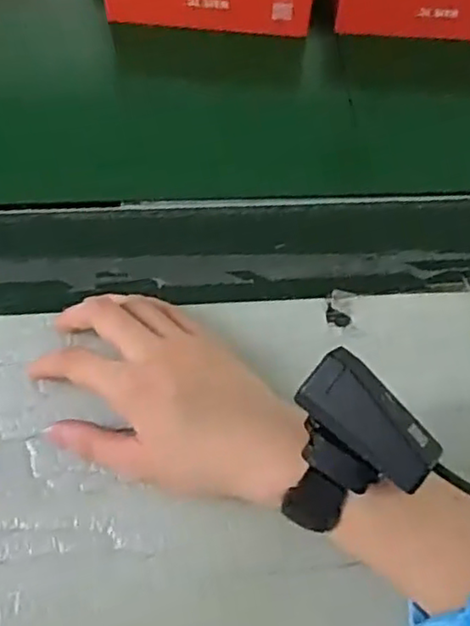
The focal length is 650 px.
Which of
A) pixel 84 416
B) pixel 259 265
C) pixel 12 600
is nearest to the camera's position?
pixel 12 600

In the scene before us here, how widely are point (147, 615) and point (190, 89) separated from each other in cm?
48.6

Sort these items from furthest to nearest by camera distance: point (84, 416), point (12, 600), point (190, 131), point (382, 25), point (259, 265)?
point (190, 131) → point (382, 25) → point (259, 265) → point (84, 416) → point (12, 600)

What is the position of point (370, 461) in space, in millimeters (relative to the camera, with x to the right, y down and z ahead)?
(62, 67, 297)

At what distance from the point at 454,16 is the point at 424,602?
49.3cm

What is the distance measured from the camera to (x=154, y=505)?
36.6 cm

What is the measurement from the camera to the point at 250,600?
0.34 metres

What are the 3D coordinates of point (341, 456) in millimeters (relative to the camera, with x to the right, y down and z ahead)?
(50, 67, 303)

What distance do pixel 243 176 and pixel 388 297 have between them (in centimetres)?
29.8

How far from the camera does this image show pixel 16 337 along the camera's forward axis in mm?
413

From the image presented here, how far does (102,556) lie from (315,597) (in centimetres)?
11.5

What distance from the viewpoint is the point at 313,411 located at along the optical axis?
309 millimetres

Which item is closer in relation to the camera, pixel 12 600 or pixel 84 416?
pixel 12 600

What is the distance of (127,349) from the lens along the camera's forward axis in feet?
1.21

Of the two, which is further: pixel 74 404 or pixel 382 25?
pixel 382 25

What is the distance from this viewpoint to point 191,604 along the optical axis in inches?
13.60

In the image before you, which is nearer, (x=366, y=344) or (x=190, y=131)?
(x=366, y=344)

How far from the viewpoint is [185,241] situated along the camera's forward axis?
1.565 ft

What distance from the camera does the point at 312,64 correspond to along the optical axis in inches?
24.59

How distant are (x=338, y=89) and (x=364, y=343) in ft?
1.10

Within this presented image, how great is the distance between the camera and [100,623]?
1.124 feet

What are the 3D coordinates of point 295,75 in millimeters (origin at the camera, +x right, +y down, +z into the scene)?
(61, -236, 631)

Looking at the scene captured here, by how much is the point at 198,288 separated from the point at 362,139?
0.33 metres
